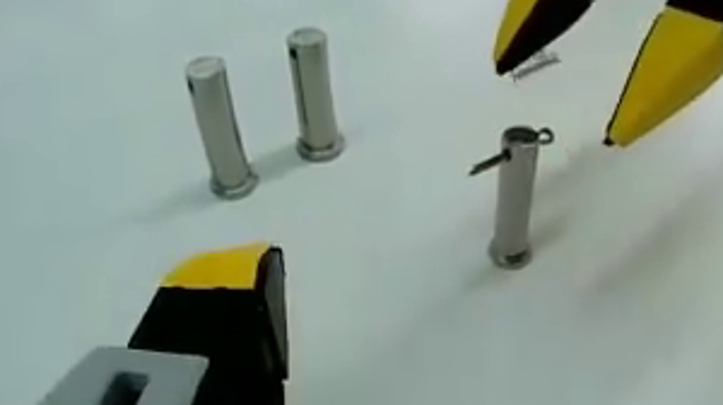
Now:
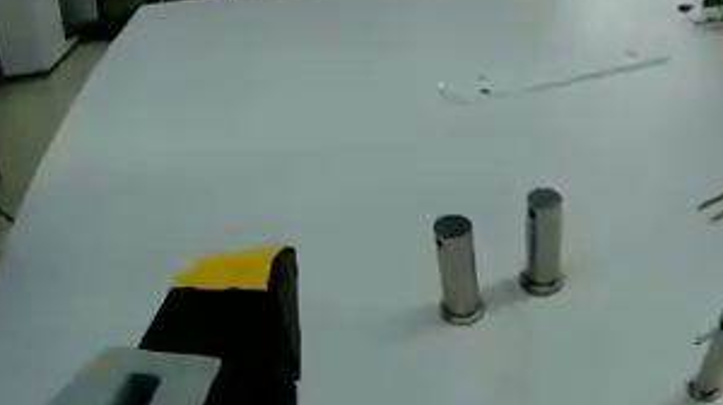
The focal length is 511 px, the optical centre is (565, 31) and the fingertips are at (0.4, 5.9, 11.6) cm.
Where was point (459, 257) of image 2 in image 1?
[220, 117]
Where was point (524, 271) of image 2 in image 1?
[299, 135]
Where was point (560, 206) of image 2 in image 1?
[324, 46]
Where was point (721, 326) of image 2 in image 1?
[505, 155]
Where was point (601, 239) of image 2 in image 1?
[387, 102]
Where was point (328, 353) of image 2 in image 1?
[99, 247]
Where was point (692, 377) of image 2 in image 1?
[492, 240]
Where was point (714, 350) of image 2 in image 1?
[506, 195]
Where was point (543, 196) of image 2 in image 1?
[304, 36]
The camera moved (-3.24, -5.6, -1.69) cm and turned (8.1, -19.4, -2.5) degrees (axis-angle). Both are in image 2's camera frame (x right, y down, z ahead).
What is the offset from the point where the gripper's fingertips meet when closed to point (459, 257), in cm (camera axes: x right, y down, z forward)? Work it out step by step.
Same point in image 1: (220, 117)
Lens distortion: too large to triangulate
Estimated depth ≈ 23.2 cm
Right of the camera ≈ -5.2 cm
Down from the camera ≈ 11.2 cm
Offset = (right, down, depth) - fingertips = (-5.2, 11.2, 23.2) - (0.4, 5.9, 11.6) = (-5.6, 5.3, 11.6) cm
Is that point where the fingertips would close? no
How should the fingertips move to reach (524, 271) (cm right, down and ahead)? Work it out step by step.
Same point in image 1: (299, 135)
Lens distortion: too large to triangulate
Estimated depth ≈ 28.5 cm
Right of the camera ≈ -2.5 cm
Down from the camera ≈ 14.5 cm
Offset = (right, down, depth) - fingertips = (-2.5, 14.5, 28.5) - (0.4, 5.9, 11.6) = (-2.9, 8.6, 16.9) cm
Is that point where the fingertips would close? no
